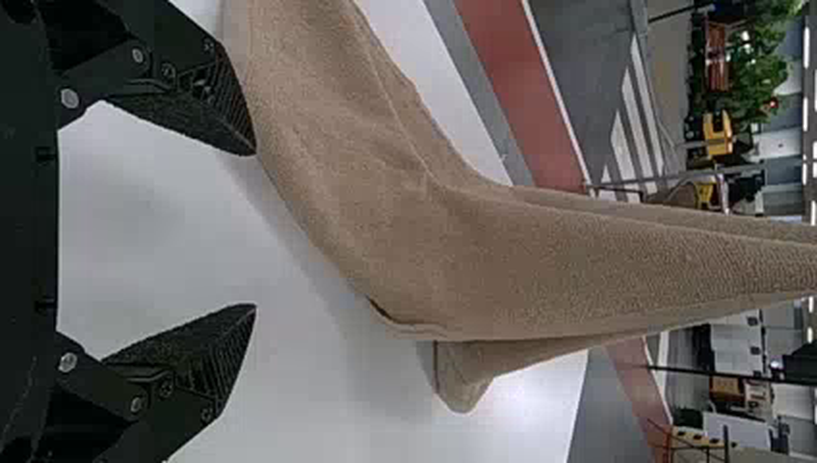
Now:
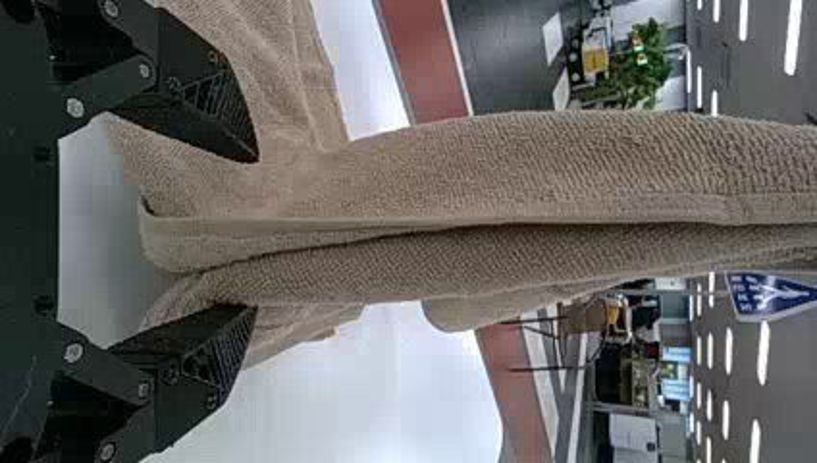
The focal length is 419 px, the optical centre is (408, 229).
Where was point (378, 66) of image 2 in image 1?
[427, 39]
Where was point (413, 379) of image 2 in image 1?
hidden
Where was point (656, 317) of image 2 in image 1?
[758, 188]
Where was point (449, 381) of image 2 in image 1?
hidden
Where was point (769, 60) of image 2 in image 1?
out of view
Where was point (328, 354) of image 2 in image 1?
hidden
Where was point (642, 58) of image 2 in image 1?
out of view
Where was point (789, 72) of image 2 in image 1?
out of view
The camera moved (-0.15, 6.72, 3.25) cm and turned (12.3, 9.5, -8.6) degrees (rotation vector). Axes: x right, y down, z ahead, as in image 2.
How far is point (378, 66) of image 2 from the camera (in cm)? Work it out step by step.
Same point in image 1: (427, 39)
Lens distortion: small
Corrected for the turn = (427, 39) rotated by (-12.3, -9.5, 8.6) degrees = (378, 138)
Shift in y = 138 − 66 = 72 px
Pixels from centre = 138 − 229 = -91 px
Depth = (focal length × move down − pixels from centre × move ahead) / shift = (419 × 6.72 − (-91) × 3.25) / 72 = (2815.68 − (-295.75)) / 72 = 3111.43 / 72 = 43.2 cm
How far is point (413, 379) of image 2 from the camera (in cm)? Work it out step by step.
Same point in image 1: hidden, so can't triangulate
Estimated depth ≈ 45.9 cm
